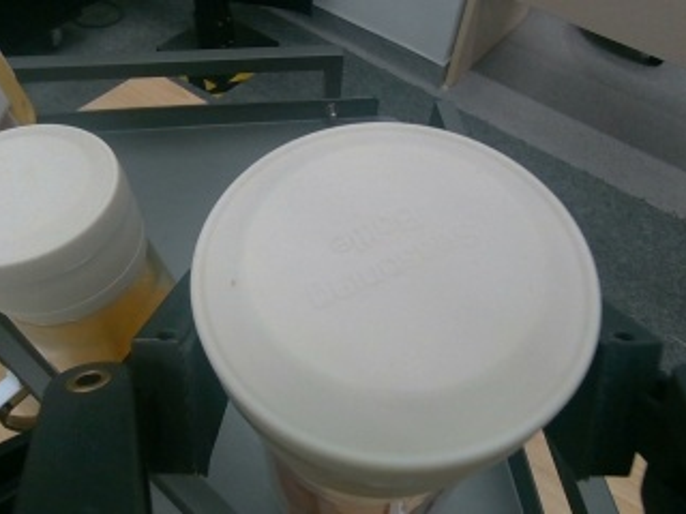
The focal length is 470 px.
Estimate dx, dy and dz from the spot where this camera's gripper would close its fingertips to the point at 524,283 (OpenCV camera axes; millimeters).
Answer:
(20, -3, -47)

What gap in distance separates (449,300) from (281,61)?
10.89 inches

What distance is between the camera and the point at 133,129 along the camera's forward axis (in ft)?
1.08

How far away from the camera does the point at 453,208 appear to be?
0.238ft

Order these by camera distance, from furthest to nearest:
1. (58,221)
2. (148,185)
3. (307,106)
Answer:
(307,106) → (148,185) → (58,221)

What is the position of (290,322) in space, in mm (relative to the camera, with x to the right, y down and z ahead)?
(-7, 9, 62)

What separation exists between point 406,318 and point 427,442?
16 millimetres

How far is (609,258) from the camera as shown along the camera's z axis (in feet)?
4.13

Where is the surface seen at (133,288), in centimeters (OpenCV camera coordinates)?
(-7.2, 1.1, 15.8)

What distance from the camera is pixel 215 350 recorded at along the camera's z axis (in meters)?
0.06

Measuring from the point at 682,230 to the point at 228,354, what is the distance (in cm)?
160.3

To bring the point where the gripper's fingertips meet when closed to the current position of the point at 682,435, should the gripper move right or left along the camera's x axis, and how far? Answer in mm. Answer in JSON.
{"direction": "right", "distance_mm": 38}

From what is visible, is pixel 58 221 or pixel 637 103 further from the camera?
pixel 637 103

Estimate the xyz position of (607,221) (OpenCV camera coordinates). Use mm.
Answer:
(749, -100, 1336)

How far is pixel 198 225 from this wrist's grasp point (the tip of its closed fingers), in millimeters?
204

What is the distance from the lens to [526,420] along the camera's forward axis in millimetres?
56

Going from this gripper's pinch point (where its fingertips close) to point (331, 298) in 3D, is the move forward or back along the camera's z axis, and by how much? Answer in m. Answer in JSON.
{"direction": "back", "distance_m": 0.049}

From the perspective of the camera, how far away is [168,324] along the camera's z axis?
2.87 inches

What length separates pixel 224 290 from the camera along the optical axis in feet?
0.21

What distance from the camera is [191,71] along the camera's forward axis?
11.75 inches

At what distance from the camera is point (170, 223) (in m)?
0.29

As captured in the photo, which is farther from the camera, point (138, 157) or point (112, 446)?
point (138, 157)

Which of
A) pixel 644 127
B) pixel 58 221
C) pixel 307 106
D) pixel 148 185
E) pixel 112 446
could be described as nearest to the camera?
pixel 112 446

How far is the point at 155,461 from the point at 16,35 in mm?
1824

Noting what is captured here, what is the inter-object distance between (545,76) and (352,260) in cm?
193.4

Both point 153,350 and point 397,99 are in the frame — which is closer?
point 153,350

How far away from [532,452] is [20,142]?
0.36 meters
